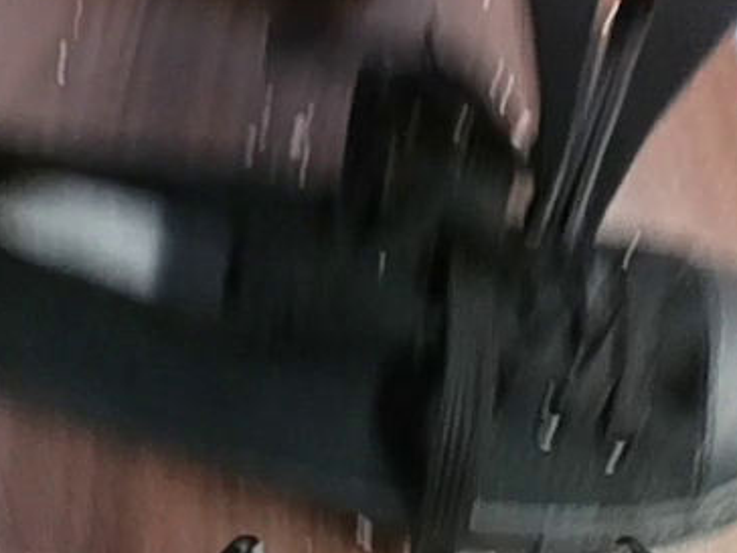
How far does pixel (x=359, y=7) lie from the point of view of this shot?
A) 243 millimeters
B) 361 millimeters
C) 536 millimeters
A) 243 millimeters
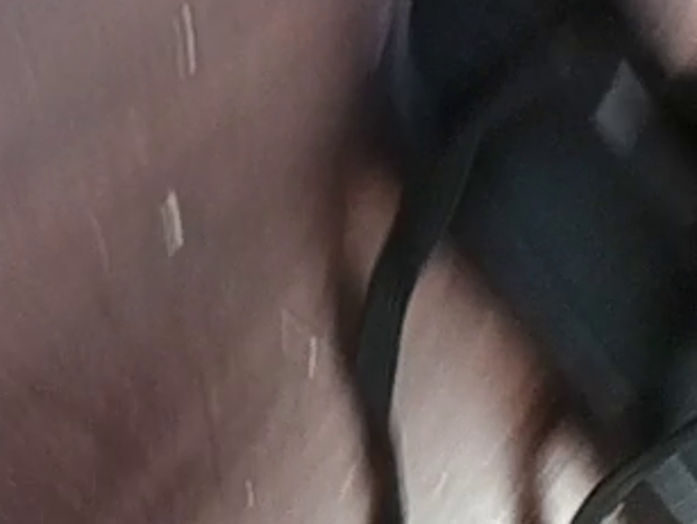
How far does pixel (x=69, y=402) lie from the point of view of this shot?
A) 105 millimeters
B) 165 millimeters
B) 165 millimeters
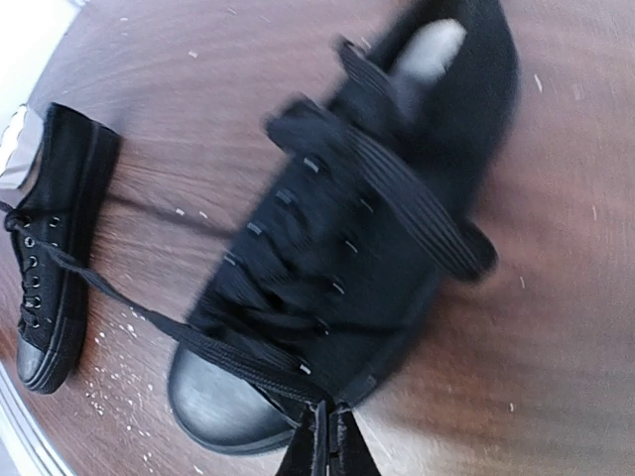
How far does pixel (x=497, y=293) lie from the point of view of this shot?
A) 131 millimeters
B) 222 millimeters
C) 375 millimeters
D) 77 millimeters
A) 131 millimeters
